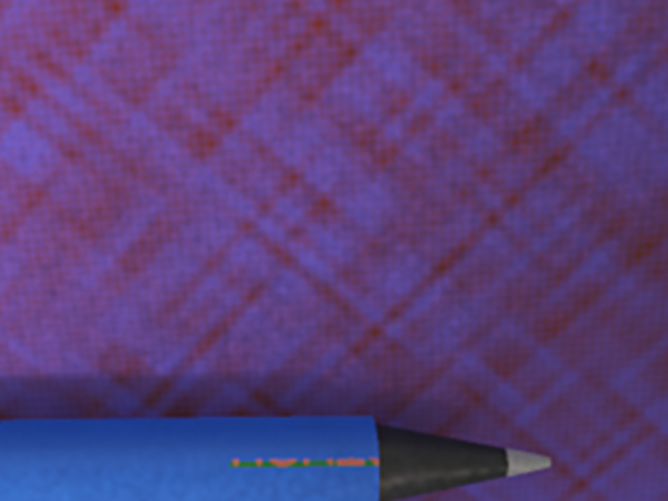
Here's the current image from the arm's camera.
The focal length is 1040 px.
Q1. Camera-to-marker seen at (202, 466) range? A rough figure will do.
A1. 0.15 m.

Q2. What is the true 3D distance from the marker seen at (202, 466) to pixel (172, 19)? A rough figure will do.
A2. 0.06 m.

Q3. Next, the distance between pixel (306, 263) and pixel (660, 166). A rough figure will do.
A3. 0.05 m.

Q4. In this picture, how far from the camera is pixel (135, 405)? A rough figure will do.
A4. 0.16 m.

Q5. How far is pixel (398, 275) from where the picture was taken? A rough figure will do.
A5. 0.15 m.

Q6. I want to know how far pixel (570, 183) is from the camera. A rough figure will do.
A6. 0.15 m.

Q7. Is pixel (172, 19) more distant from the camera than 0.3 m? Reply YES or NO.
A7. NO.

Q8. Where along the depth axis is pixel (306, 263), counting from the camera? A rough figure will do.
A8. 0.15 m.

